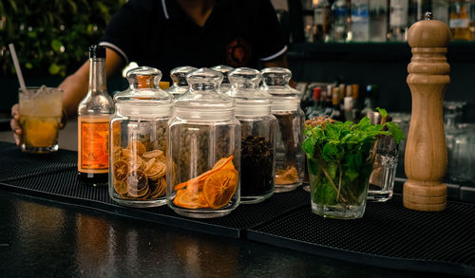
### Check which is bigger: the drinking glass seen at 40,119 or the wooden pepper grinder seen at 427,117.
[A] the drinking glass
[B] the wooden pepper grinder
B

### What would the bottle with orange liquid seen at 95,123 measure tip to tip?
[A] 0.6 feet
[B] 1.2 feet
A

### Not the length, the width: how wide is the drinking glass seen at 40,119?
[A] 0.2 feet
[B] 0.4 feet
A

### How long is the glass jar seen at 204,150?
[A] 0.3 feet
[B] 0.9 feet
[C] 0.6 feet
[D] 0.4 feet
C

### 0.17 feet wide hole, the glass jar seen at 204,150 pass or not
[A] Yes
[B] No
B

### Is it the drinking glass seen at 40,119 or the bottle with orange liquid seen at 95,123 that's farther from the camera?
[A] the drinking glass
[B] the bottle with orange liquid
A

